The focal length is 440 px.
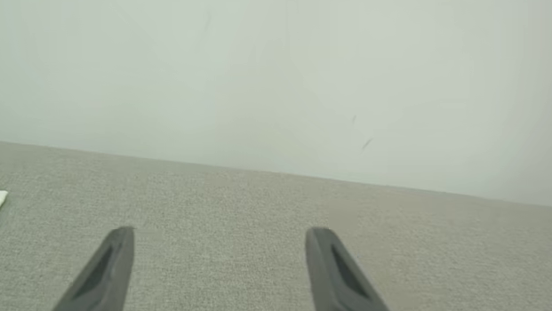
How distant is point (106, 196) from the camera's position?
0.339 meters

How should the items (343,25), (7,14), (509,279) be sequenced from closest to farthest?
(509,279)
(7,14)
(343,25)

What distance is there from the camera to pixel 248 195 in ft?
1.313

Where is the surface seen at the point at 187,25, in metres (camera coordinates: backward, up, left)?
(-0.552, 0.164, 0.113)

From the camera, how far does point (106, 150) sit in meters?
0.588

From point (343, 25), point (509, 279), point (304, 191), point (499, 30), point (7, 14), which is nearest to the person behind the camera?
point (509, 279)

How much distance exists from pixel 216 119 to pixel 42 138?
24.2 centimetres

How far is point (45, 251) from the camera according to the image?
26.0 centimetres

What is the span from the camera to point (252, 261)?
301 mm

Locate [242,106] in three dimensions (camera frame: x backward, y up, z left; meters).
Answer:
(-0.608, 0.068, 0.048)

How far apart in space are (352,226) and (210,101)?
294 mm

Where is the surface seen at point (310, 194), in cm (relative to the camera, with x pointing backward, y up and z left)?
(-43.6, -3.8, -3.3)

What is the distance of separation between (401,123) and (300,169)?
160 millimetres

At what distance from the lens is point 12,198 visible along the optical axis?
30.8 cm

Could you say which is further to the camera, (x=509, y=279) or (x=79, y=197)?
(x=509, y=279)

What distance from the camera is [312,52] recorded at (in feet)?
1.973

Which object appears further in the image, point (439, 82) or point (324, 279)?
point (439, 82)

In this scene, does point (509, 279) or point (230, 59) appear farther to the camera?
point (230, 59)

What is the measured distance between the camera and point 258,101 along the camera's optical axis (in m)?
0.611

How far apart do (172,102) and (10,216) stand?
0.324m

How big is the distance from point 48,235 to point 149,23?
1.129 feet

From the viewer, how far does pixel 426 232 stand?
1.343 feet

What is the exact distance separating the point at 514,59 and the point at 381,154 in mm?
220
